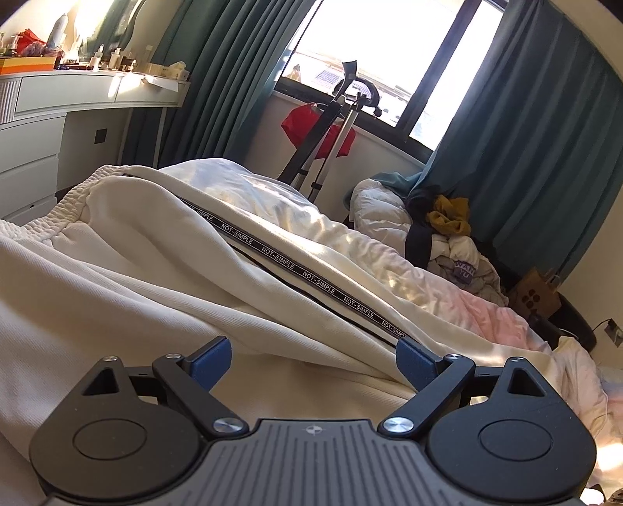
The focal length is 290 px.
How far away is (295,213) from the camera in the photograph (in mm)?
552

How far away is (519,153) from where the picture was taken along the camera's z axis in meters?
1.344

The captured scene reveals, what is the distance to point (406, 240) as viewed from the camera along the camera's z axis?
1.174 m

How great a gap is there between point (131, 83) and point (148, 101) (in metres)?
0.190

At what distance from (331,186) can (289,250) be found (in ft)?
4.662

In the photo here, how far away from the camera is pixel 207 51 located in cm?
131.0

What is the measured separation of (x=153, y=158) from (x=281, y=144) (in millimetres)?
826

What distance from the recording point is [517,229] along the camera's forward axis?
1.538m

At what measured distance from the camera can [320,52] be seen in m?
1.448

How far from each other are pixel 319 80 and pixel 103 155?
1474mm

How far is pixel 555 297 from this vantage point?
1348 millimetres

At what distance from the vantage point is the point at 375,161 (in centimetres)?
158.9

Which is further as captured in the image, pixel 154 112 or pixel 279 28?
pixel 154 112

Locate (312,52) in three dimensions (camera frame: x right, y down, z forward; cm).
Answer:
(-3.4, -137.8, 145.2)

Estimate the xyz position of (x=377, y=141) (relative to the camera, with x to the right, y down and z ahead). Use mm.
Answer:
(344, -760, 1550)

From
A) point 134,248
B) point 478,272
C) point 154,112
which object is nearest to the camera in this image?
point 134,248

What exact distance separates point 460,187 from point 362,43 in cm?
109.1

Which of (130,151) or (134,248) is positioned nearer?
(134,248)

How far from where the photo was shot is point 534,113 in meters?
1.193

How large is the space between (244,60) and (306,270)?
163.6 cm

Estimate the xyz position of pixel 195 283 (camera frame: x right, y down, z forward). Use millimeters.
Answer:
(-118, 11, 266)

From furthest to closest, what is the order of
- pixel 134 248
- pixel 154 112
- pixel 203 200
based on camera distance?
pixel 154 112
pixel 203 200
pixel 134 248

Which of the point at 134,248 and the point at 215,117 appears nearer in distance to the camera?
the point at 134,248
